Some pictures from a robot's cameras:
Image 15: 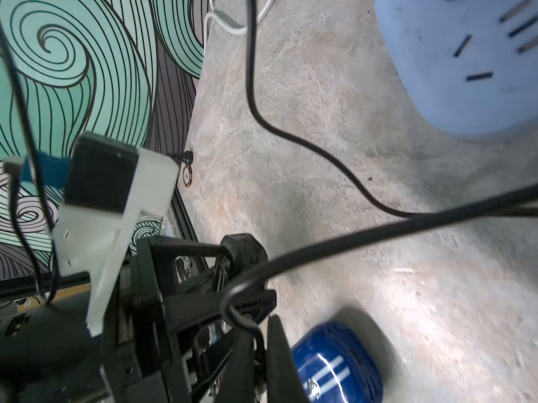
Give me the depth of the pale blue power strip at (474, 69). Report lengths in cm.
8.5
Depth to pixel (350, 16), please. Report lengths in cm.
15.0
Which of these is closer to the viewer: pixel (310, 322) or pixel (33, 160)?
pixel (33, 160)
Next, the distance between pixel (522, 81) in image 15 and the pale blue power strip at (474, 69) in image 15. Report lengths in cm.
1.4
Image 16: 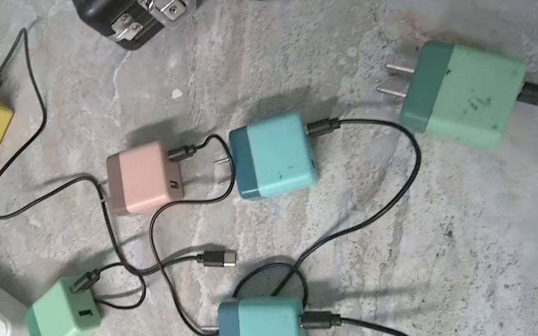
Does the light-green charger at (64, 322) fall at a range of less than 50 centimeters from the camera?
yes
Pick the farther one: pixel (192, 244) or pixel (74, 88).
pixel (74, 88)
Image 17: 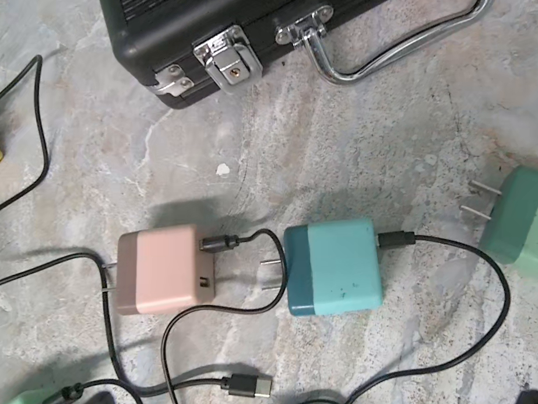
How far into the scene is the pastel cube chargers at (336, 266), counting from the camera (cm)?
18.3
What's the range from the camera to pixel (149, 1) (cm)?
20.7
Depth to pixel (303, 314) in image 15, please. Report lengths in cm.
20.2
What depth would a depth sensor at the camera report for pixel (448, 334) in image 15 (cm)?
11.9
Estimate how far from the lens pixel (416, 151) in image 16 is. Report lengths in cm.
21.8
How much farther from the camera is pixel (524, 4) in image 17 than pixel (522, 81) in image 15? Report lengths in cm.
13.4
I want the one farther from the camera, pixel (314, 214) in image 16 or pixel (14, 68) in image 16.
pixel (14, 68) in image 16
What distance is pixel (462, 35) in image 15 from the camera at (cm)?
8.6
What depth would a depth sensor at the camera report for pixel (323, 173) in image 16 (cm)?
25.1
